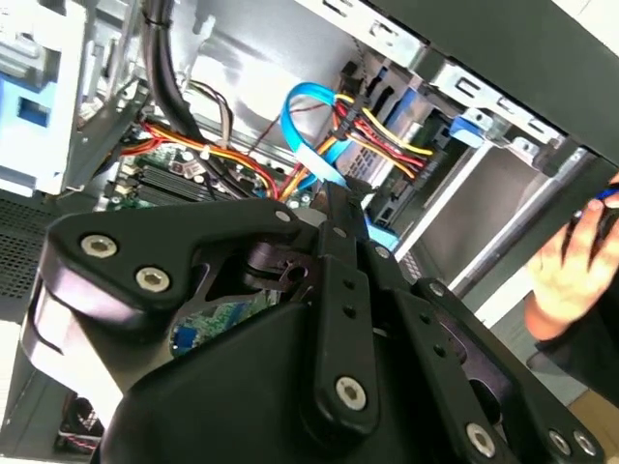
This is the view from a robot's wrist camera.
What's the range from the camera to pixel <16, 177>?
Approx. 17 cm.
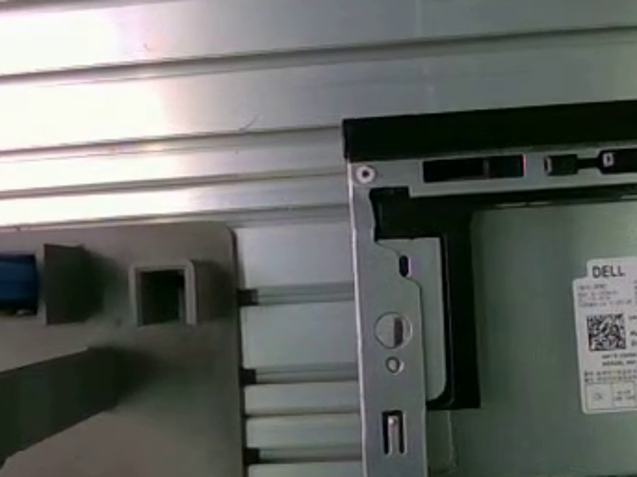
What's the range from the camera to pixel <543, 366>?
Approx. 20 cm.
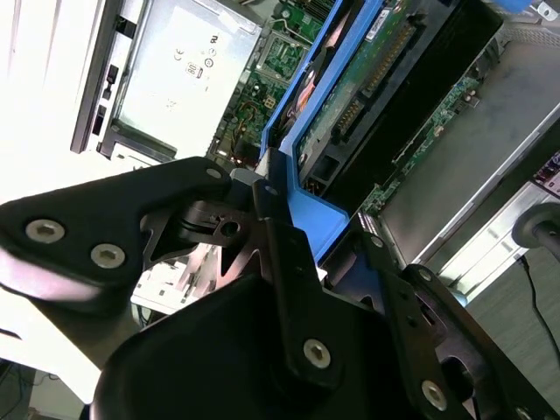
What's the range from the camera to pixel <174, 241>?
Approx. 10 cm.
